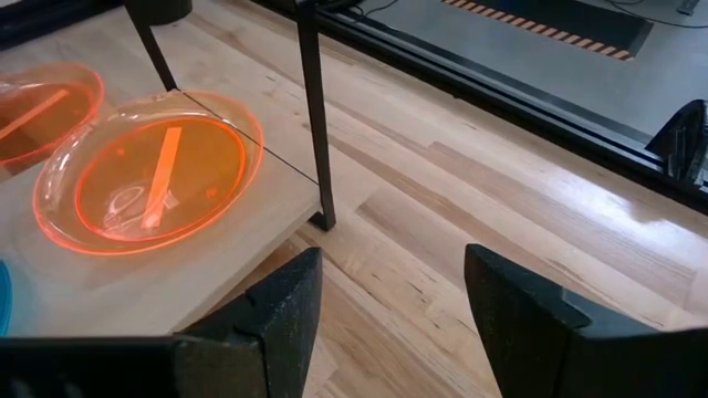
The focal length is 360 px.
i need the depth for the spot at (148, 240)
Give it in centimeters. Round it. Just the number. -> 23
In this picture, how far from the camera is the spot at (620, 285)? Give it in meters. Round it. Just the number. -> 0.26
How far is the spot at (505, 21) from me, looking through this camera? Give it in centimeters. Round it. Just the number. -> 216
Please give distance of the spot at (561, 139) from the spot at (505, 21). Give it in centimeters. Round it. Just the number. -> 219
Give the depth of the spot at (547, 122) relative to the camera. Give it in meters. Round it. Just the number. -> 0.34
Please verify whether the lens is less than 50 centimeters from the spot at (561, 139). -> yes
